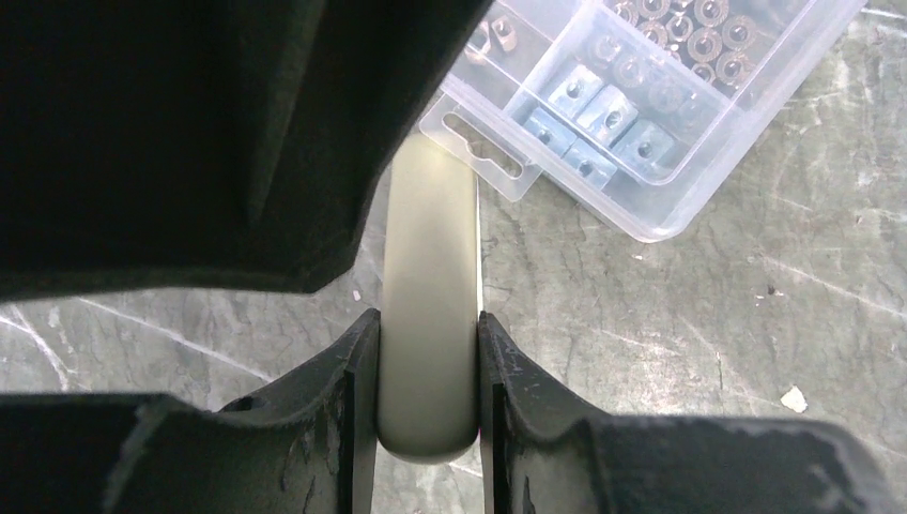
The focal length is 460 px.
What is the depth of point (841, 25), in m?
0.13
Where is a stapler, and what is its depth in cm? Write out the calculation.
Location: (428, 257)
Endpoints: (426, 463), (432, 142)
Size in pixels = √((432 - 426)² + (463 - 142)²) = 321 px
Real size ≈ 9.2 cm
Distance from the camera = focal length · real size / size in pixels = 460 · 9.2 / 321 = 13.2 cm
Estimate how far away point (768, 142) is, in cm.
17.0
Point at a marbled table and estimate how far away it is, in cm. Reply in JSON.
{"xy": [696, 353], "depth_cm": 17.5}
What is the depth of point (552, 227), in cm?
17.4
